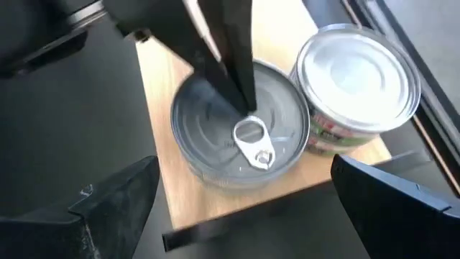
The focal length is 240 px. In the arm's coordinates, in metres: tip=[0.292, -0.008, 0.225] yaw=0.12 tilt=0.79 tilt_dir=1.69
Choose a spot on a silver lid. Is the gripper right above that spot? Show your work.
Silver lid: at (358, 74)
Where the gripper would land: (248, 181)
Offset right in the picture ≈ 0.081 m
Offset up in the picture ≈ 0.076 m
Picture right, in the arm's axes = (cos(yaw), sin(yaw)) = (cos(0.12), sin(0.12)) = (0.993, 0.120)
Picture up, in the arm's axes = (-sin(yaw), cos(yaw)) = (-0.120, 0.993)
Move = offset right × picture right + offset up × picture up = 0.081 × (0.993, 0.120) + 0.076 × (-0.120, 0.993) = (0.071, 0.085) m
New position = tip + move = (0.292, -0.008) + (0.071, 0.085) = (0.363, 0.077) m
Length of the move = √(0.071² + 0.085²) = 0.111 m
Lined up (within 0.02 m)? 0.111 ≥ 0.02, so no
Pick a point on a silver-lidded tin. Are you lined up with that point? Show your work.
Silver-lidded tin: at (206, 119)
Where the gripper would land: (248, 181)
Offset right in the picture ≈ -0.025 m
Offset up in the picture ≈ 0.037 m
Picture right, in the arm's axes = (cos(yaw), sin(yaw)) = (cos(0.12), sin(0.12)) = (0.993, 0.120)
Picture up, in the arm's axes = (-sin(yaw), cos(yaw)) = (-0.120, 0.993)
Move = offset right × picture right + offset up × picture up = -0.025 × (0.993, 0.120) + 0.037 × (-0.120, 0.993) = (-0.029, 0.034) m
New position = tip + move = (0.292, -0.008) + (-0.029, 0.034) = (0.263, 0.026) m
Length of the move = √((-0.029)² + 0.034²) = 0.045 m
Lined up (within 0.02 m)? 0.045 ≥ 0.02, so no
